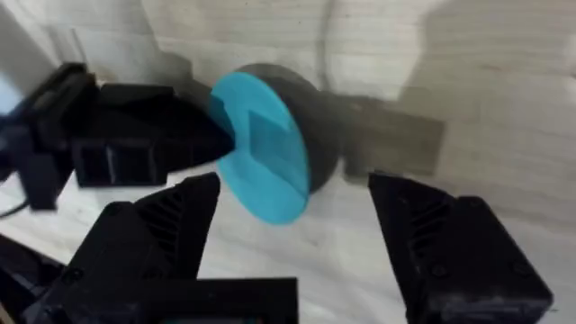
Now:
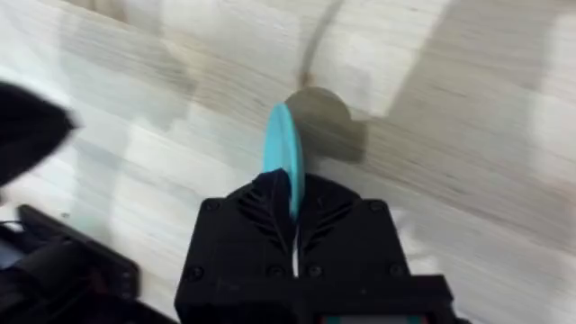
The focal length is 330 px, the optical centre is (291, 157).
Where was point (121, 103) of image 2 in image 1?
hidden
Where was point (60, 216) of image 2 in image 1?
hidden
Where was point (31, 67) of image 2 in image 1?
hidden
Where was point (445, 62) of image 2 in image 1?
[396, 60]
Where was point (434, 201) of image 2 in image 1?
hidden
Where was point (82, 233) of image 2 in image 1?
hidden
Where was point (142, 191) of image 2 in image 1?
hidden
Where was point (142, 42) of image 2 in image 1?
hidden
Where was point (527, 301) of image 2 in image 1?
[561, 292]
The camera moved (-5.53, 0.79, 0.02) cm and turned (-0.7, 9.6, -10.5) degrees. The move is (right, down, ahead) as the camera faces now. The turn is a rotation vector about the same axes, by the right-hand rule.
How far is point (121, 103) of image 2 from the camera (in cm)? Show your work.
Match in image 1: hidden, so can't triangulate
Estimated depth ≈ 31.1 cm
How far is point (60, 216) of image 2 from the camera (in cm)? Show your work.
Match in image 1: hidden, so can't triangulate
Estimated depth ≈ 43.5 cm
